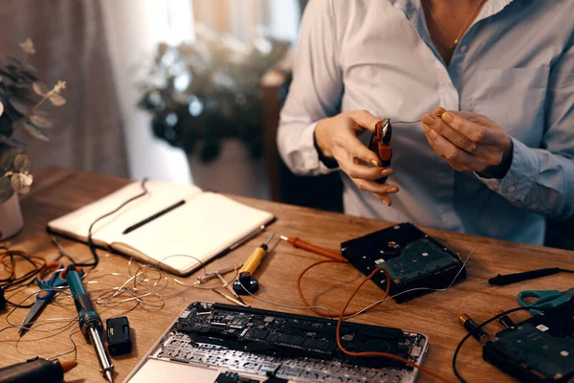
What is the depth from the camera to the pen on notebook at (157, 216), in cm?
115.7
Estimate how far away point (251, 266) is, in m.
0.952
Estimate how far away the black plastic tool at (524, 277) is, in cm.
91.8
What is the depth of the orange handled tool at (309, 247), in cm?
103.3
